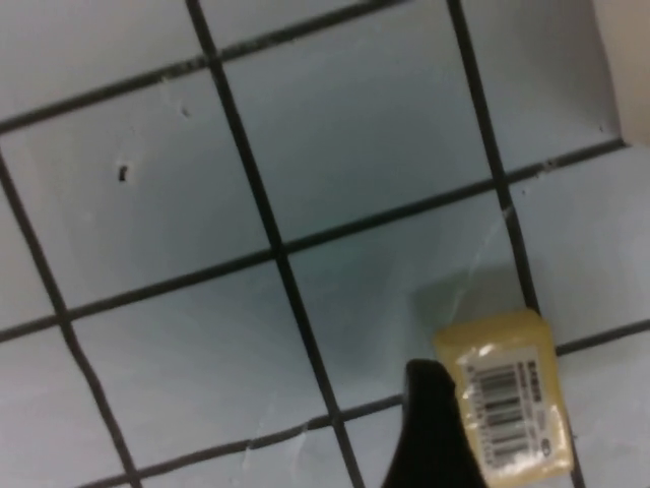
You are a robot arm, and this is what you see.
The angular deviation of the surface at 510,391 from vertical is 88 deg.
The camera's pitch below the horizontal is 79 deg.
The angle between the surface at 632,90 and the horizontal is 88 deg.
